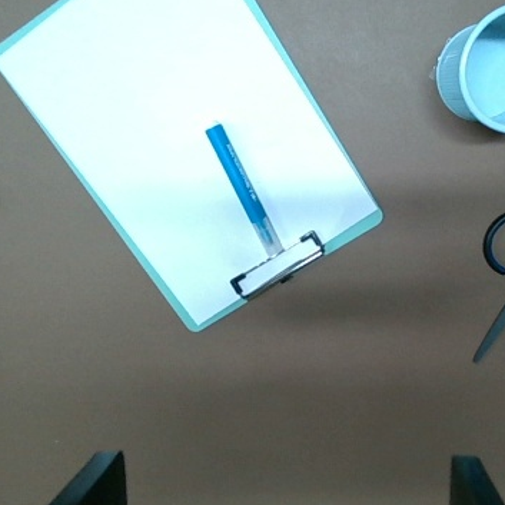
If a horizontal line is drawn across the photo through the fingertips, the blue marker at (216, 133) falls above it.
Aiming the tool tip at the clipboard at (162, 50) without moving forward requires 132 millimeters left and 211 millimeters up.
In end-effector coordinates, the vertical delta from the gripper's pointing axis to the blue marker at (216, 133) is 140 millimeters up.
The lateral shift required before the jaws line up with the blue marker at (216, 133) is 85 millimeters left.
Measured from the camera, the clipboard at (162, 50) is 479 millimeters away.
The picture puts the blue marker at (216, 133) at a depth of 486 millimeters.
